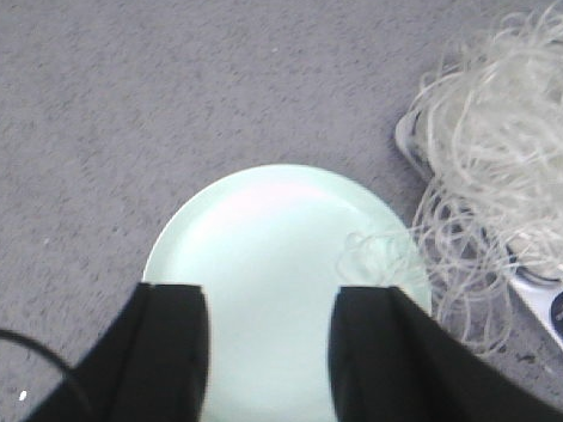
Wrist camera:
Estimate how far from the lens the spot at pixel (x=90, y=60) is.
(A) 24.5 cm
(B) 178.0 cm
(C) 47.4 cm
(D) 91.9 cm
(C) 47.4 cm
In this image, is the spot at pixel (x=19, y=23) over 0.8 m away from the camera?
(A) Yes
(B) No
(B) No
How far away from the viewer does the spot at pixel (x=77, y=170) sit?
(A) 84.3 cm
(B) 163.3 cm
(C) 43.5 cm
(C) 43.5 cm
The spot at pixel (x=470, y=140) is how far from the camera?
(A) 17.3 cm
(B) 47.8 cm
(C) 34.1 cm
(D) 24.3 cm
(C) 34.1 cm
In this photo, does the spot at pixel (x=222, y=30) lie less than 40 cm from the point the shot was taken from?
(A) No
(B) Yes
(A) No
